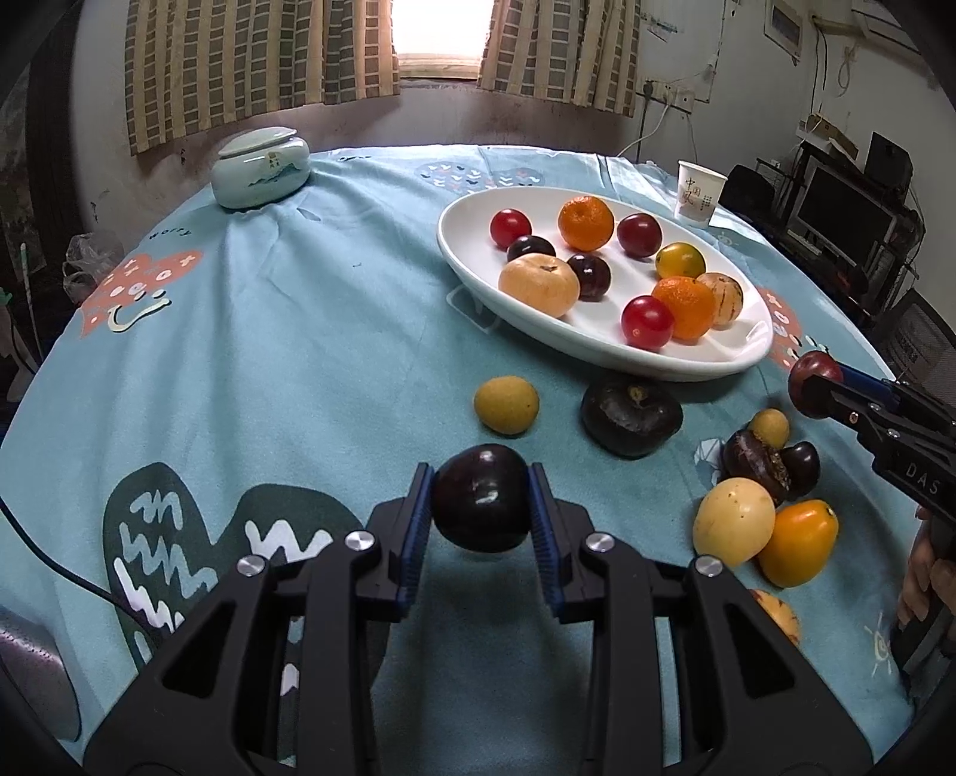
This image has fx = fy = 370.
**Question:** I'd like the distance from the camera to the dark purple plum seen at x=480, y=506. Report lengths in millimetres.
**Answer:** Maybe 103mm.

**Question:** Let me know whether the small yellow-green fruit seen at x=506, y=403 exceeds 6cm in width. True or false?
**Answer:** false

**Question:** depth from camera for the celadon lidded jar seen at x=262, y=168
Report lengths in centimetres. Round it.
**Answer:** Roughly 32cm.

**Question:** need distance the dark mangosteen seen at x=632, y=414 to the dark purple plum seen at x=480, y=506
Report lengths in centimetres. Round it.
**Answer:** Approximately 8cm.

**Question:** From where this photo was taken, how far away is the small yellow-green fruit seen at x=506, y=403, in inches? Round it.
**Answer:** Roughly 6in.

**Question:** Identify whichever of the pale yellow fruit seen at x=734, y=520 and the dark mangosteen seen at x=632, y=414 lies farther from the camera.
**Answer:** The dark mangosteen sits farther back.

